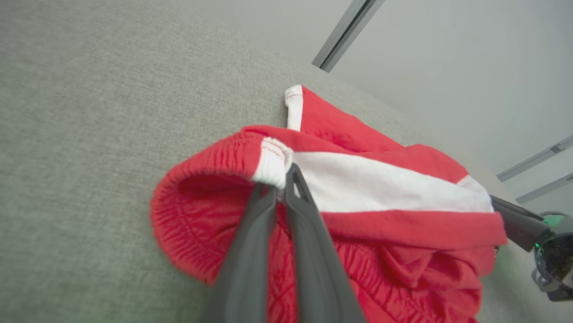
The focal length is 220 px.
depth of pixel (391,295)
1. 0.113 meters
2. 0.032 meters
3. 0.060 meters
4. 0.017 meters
1
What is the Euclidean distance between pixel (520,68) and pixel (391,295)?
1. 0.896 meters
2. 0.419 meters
1
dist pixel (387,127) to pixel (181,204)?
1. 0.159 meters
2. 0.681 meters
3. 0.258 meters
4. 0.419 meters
3
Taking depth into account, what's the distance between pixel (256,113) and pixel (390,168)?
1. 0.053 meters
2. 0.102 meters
2
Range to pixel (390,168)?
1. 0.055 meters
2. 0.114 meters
2
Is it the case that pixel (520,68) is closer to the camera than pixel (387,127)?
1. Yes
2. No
2
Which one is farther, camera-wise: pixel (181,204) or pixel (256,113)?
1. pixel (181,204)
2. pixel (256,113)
2
